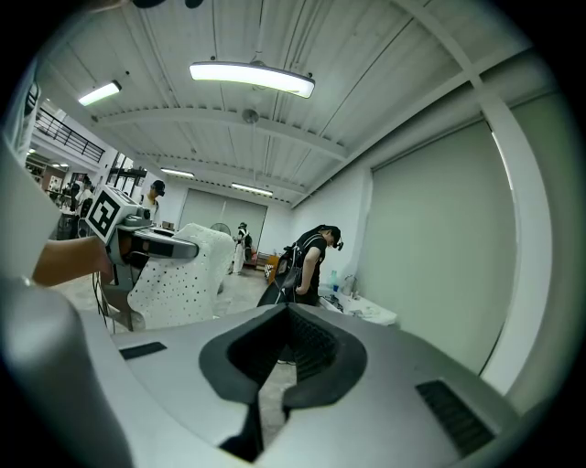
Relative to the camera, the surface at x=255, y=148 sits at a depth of 241 cm.
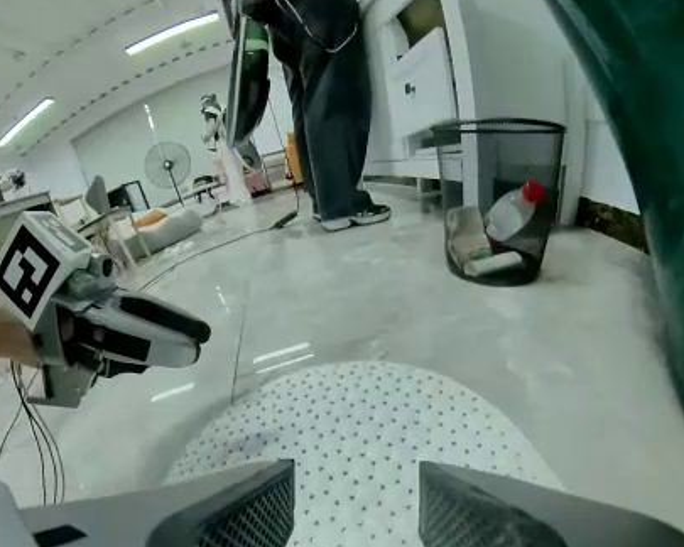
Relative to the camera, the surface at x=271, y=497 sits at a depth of 7 cm.
